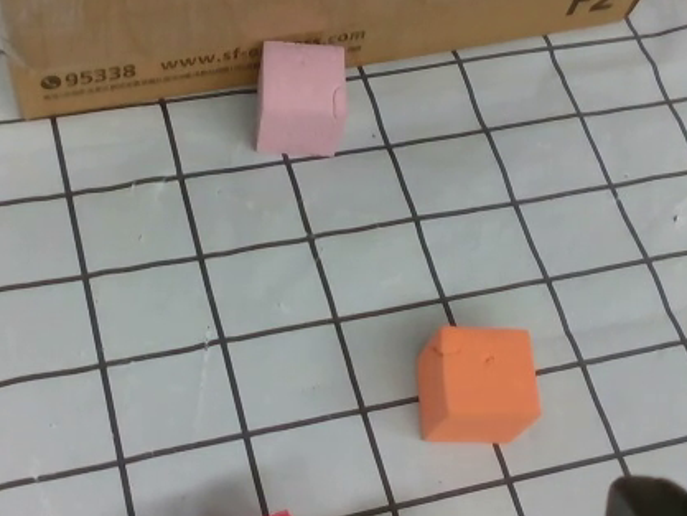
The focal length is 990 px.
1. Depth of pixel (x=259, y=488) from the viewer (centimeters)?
37.5
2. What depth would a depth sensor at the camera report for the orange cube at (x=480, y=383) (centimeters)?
37.0
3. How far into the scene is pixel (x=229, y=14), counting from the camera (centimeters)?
40.9
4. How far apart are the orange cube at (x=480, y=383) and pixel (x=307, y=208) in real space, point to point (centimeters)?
11.7
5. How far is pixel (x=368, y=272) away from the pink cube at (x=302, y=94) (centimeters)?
8.1
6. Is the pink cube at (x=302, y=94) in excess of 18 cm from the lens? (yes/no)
yes
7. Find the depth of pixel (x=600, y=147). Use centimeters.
47.9
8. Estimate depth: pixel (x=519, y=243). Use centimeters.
44.6
